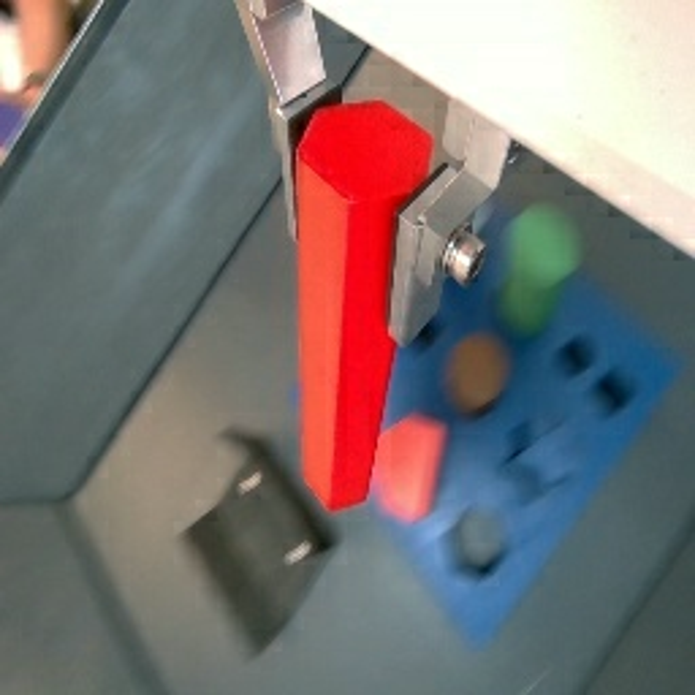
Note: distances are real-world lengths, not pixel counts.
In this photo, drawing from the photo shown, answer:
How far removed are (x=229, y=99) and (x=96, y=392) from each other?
0.301 metres

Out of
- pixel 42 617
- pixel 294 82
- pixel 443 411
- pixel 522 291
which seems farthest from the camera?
pixel 42 617

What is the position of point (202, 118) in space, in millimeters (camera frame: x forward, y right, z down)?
(473, -154, -193)

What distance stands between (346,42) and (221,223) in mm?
220

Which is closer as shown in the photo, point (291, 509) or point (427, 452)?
point (427, 452)

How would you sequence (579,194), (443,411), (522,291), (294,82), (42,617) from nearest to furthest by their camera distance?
(294,82) < (522,291) < (443,411) < (579,194) < (42,617)

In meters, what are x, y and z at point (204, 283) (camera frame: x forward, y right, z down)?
(0.510, -0.163, -0.058)

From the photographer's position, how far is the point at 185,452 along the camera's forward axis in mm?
487

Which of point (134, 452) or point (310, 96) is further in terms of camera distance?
point (134, 452)

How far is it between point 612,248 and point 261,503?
39.0 cm

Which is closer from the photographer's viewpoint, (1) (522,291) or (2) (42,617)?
(1) (522,291)

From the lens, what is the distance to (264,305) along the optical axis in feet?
1.610

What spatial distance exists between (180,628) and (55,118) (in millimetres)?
424

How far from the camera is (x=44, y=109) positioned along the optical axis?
1.417 ft

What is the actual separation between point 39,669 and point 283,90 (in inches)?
20.23

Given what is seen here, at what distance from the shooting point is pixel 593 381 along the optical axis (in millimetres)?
334

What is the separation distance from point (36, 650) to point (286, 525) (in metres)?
0.296

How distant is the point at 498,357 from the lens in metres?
0.310

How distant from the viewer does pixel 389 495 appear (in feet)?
1.037

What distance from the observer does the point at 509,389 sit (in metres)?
0.352

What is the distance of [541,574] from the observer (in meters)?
0.364

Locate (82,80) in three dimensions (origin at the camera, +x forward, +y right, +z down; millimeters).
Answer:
(435, -266, -208)

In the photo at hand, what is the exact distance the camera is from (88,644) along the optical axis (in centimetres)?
44.8
